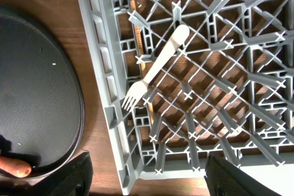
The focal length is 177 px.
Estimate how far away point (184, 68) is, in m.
0.302
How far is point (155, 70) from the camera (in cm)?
27.7
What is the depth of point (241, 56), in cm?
27.8
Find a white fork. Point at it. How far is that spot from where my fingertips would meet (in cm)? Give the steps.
Where the fingertips would meet: pixel (149, 162), depth: about 9.5 cm
White fork: pixel (156, 65), depth: about 27.5 cm
Forward = object depth - fingertip depth = 27.5 - 9.5 = 18.0 cm
Right of the fingertips: about 1.1 cm
Down from the fingertips: about -8.4 cm
Distance = sqrt(forward^2 + right^2 + down^2) = sqrt(18.0^2 + 1.1^2 + (-8.4)^2) = 19.9 cm
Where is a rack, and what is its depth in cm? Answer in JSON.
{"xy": [113, 109], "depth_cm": 25.0}
